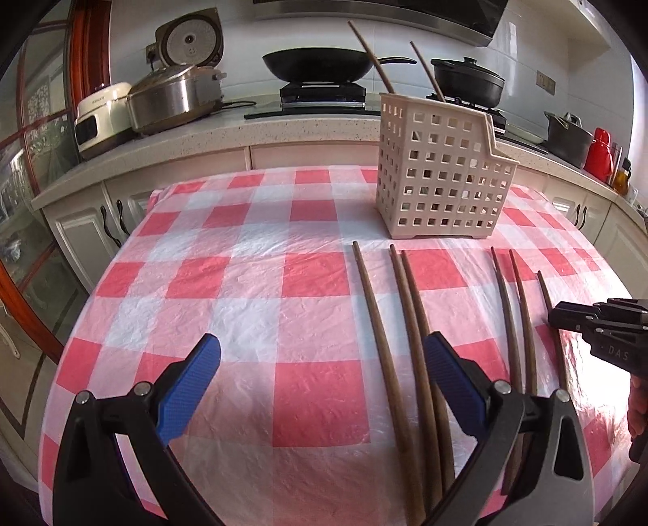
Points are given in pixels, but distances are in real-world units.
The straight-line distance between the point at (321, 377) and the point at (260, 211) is 22.9 centimetres.
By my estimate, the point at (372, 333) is 17.5 centimetres from the camera.
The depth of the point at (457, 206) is 23.3 centimetres.
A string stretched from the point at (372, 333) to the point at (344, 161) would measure 34.8 centimetres.
